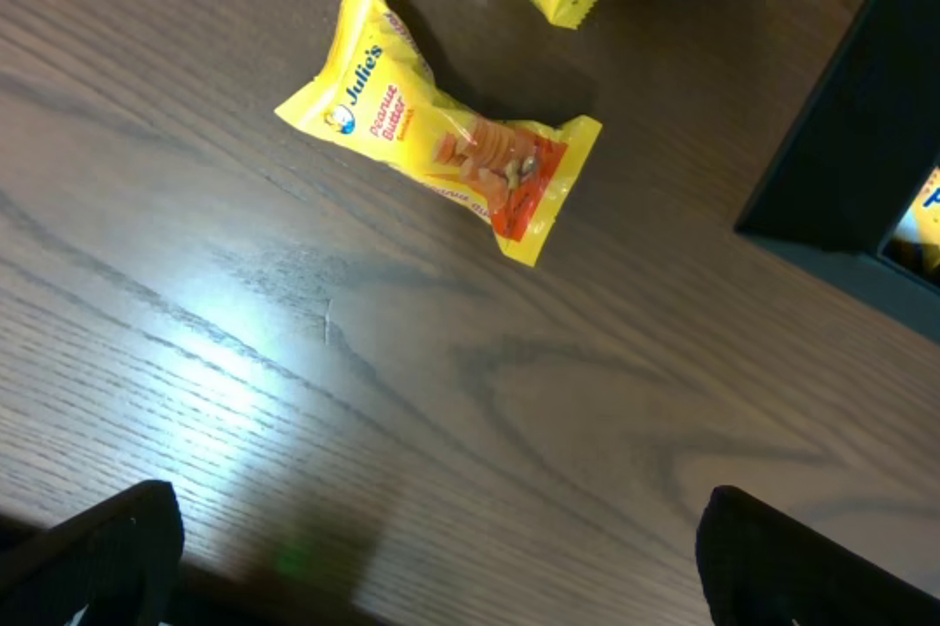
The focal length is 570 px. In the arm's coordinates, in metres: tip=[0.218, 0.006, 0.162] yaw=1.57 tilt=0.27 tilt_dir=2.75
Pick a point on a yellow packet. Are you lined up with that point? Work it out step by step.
Yellow packet: at (371, 105)
Where the gripper would land: (395, 310)
Gap right in the picture ~ -0.009 m
Gap up in the picture ~ 0.087 m
Picture right, in the arm's axes = (cos(yaw), sin(yaw)) = (cos(1.57), sin(1.57)) = (0.001, 1.000)
Picture up, in the arm's axes = (-sin(yaw), cos(yaw)) = (-1.000, 0.001)
Move = gap right * picture right + gap up * picture up = -0.009 * (0.001, 1.000) + 0.087 * (-1.000, 0.001) = (-0.087, -0.009) m
Target = tip + move = (0.218, 0.006) + (-0.087, -0.009) = (0.131, -0.003) m
Distance to move = sqrt((-0.087)**2 + (-0.009)**2) = 0.087 m
Lined up (within 0.02 m)? 0.087 >= 0.02, so no
